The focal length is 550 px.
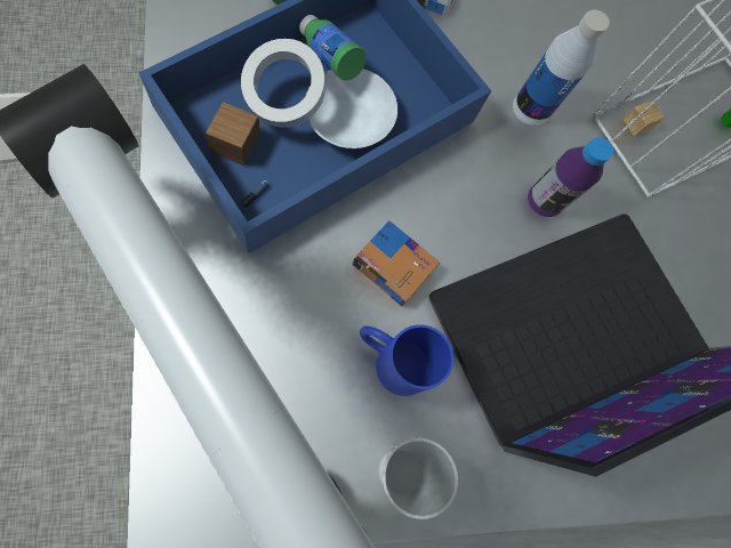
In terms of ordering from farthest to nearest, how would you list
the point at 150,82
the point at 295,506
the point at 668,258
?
the point at 668,258 > the point at 150,82 > the point at 295,506

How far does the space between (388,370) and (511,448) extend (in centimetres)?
17.4

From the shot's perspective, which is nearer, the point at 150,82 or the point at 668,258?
the point at 150,82

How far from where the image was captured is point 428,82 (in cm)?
82.2

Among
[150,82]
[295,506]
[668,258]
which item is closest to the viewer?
[295,506]

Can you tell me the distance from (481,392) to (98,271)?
51.27 inches

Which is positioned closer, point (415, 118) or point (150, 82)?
point (150, 82)

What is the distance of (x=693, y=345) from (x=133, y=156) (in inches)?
61.95

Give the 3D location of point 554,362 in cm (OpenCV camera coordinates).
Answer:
(23.6, 11.1, 71.4)

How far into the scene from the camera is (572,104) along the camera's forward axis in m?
0.847

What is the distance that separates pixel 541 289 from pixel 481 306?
0.086 meters

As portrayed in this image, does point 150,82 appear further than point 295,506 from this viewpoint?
Yes

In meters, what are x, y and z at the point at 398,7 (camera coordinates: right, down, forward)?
(0.046, -0.384, 0.799)

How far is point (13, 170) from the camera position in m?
1.635

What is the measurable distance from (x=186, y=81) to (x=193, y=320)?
539mm

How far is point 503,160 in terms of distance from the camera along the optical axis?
0.804m

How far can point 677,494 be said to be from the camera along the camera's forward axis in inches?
27.59

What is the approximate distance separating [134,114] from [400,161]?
1314mm

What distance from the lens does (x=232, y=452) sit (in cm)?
28.7

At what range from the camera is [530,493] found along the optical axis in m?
0.677

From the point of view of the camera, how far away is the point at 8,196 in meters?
1.610

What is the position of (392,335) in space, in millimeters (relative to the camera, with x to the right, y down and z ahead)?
(33, 78, 709)

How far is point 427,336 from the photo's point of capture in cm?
64.5
